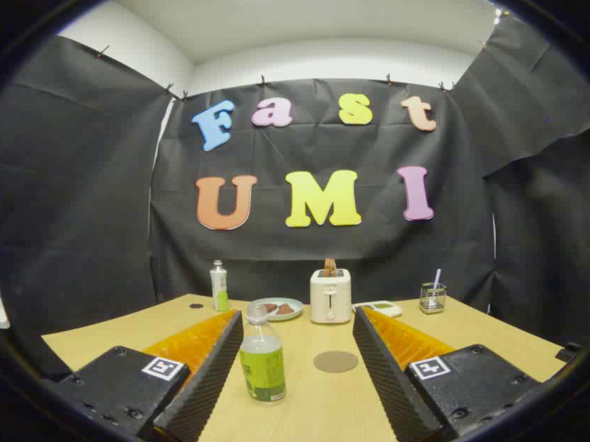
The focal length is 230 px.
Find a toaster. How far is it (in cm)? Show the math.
Pixel: (330, 295)
Endpoints: (310, 296), (351, 296)
Size in the image = 351 - 310 = 41 px
Physical size ≈ 12.1 cm
Distance = focal length × physical size / size in the image = 230 × 12.1 / 41 = 67.9 cm
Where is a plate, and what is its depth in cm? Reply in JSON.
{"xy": [295, 312], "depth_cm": 67.5}
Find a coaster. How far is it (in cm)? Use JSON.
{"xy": [335, 361], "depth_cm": 38.3}
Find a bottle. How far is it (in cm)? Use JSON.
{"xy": [262, 354], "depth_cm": 23.6}
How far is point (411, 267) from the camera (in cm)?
90.8
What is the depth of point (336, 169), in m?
1.00
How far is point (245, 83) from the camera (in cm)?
112.4
